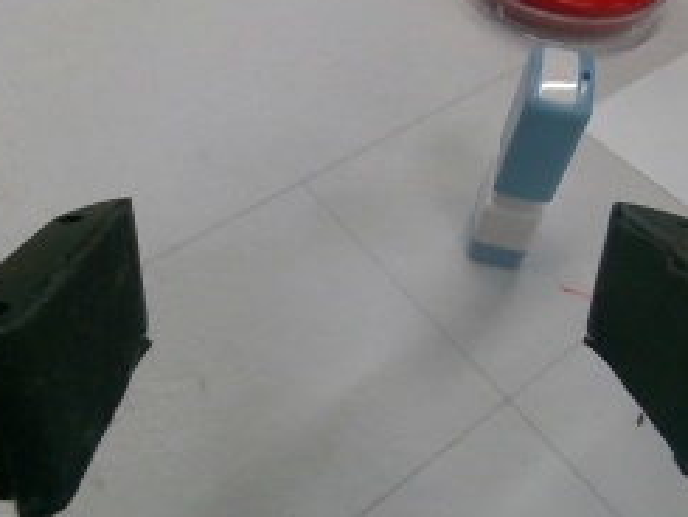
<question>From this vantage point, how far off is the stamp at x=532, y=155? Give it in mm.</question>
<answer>It's 141 mm away.</answer>
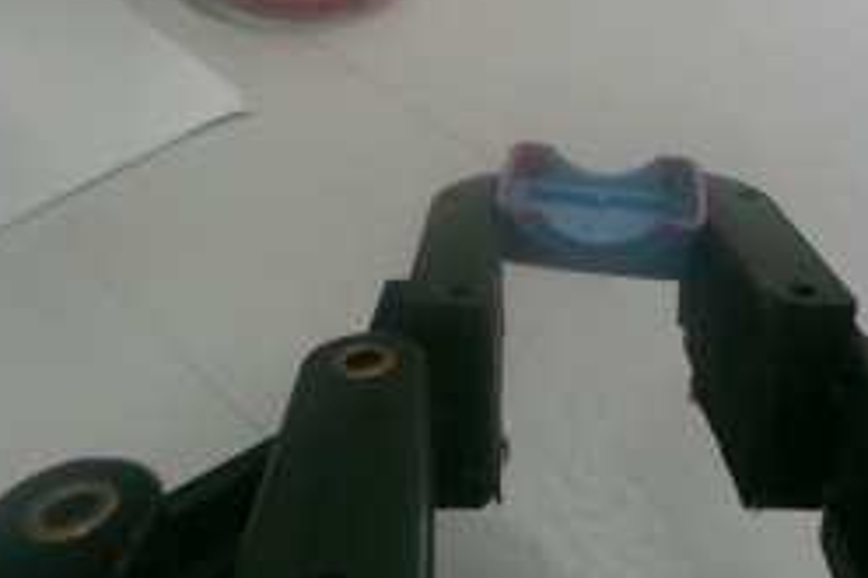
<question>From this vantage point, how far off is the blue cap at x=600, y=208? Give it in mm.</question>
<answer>It's 84 mm away.</answer>
